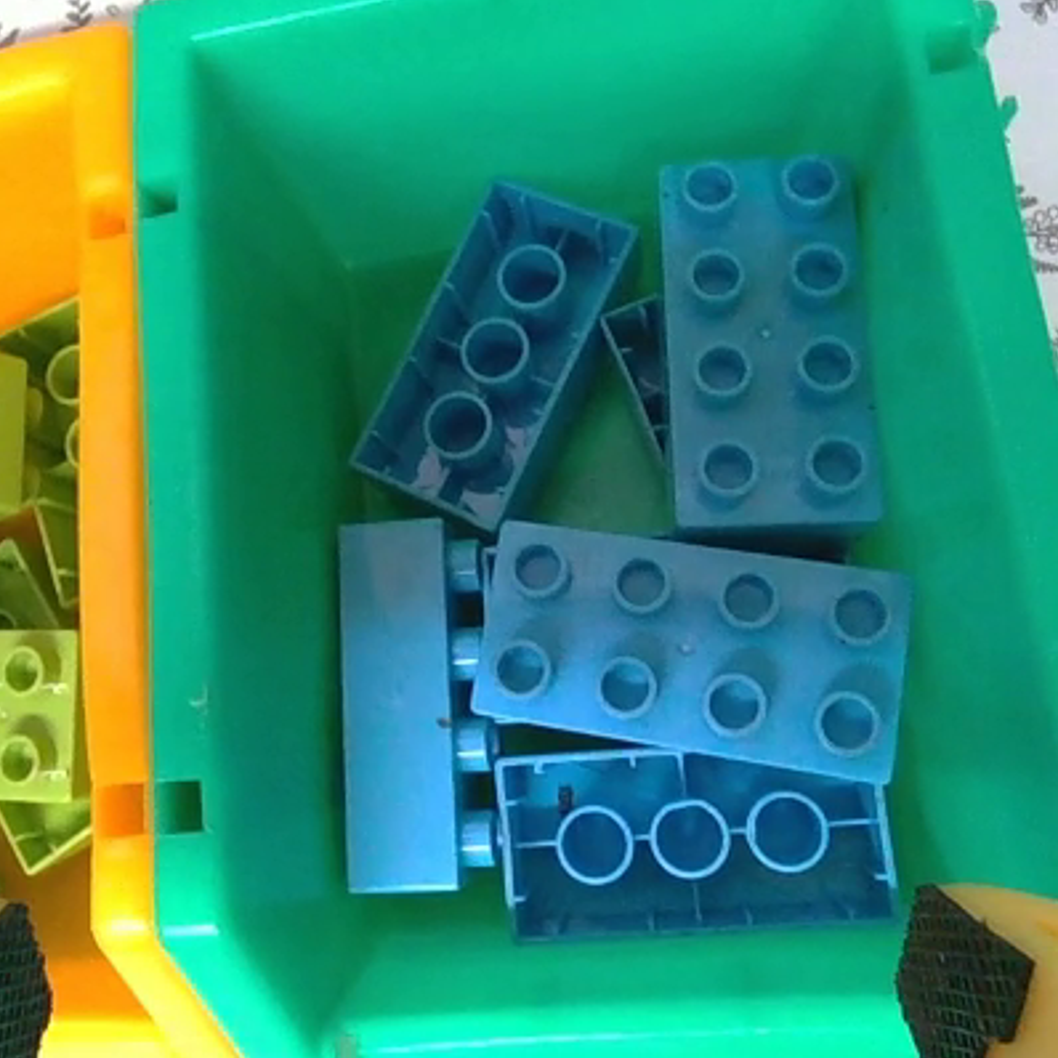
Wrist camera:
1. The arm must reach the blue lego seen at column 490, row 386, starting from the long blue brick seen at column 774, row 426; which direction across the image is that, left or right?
Left.
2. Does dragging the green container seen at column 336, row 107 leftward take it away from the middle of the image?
Yes.
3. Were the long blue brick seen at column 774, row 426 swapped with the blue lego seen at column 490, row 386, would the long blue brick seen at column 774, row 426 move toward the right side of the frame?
No.
